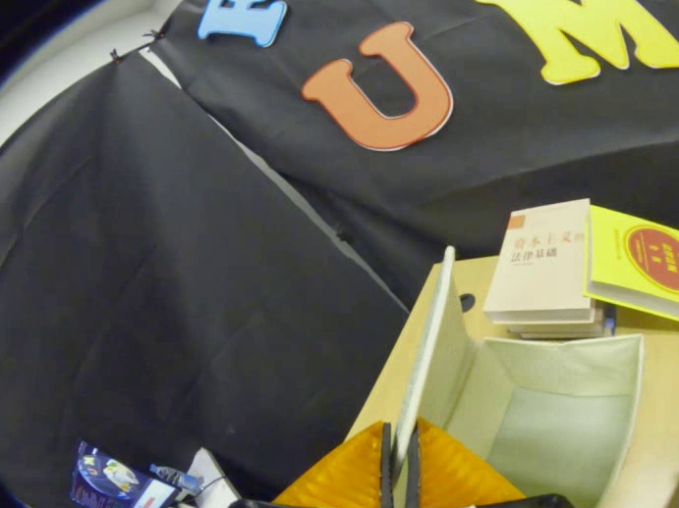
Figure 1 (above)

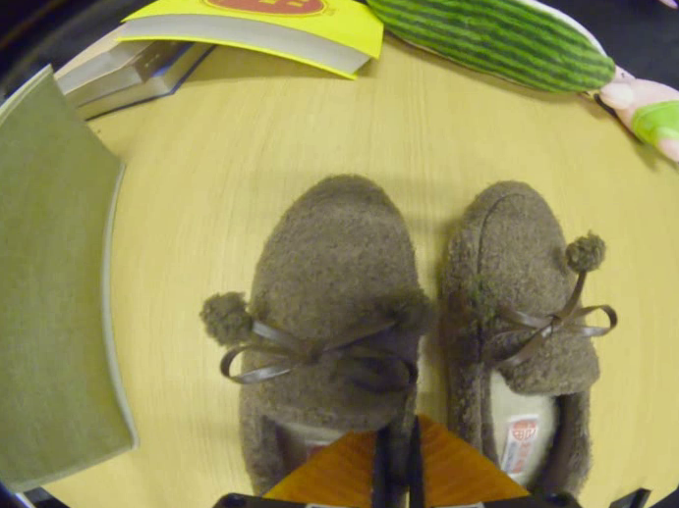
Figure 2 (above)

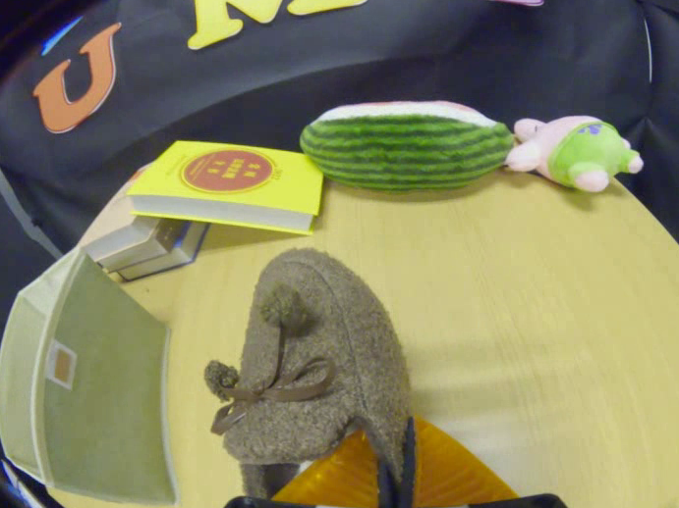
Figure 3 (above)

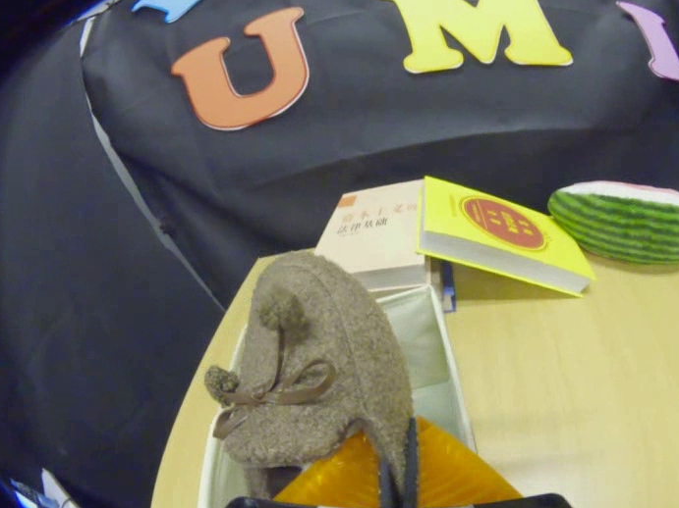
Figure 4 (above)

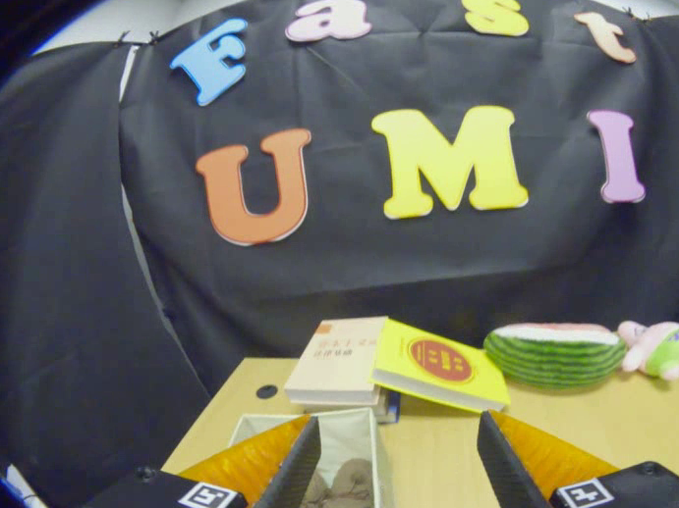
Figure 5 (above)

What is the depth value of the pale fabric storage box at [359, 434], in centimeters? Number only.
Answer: 37
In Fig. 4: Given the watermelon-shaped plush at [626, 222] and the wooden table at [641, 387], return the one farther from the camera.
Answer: watermelon-shaped plush
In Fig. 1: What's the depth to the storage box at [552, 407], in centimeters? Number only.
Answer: 31
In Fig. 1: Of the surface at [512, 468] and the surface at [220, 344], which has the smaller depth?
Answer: surface at [512, 468]
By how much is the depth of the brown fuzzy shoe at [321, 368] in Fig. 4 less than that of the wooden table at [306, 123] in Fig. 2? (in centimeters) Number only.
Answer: 13
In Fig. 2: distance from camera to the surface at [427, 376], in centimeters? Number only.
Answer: 17
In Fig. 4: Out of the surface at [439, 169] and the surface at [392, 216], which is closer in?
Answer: surface at [392, 216]
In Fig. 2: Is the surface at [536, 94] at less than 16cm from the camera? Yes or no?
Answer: No
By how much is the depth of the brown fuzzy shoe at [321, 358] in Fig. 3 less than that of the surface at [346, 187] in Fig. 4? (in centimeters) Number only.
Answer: 59
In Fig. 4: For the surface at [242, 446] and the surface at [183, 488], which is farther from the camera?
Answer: surface at [183, 488]
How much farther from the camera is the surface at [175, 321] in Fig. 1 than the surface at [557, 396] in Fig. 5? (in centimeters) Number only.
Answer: 39
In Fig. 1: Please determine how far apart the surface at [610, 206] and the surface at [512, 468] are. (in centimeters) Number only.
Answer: 61
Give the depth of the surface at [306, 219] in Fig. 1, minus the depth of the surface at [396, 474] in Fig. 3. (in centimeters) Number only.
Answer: 91
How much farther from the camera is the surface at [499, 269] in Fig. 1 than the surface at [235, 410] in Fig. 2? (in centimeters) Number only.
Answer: 33
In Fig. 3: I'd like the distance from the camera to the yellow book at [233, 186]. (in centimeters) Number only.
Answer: 41
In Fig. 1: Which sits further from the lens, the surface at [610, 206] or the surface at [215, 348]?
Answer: surface at [215, 348]
